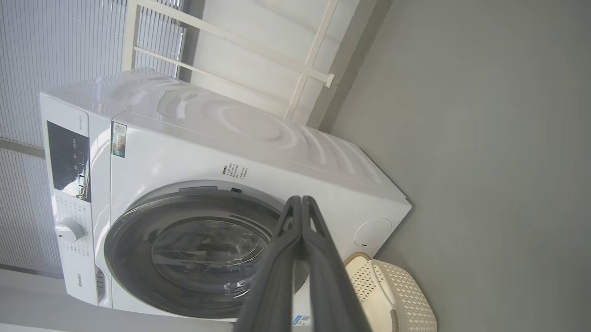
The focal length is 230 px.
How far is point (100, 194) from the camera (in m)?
0.436
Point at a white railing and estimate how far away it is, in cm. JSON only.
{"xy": [175, 14], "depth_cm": 92.3}
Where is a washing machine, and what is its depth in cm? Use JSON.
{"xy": [179, 166], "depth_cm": 42.2}
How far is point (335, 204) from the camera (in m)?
0.500
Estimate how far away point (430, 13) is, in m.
0.683
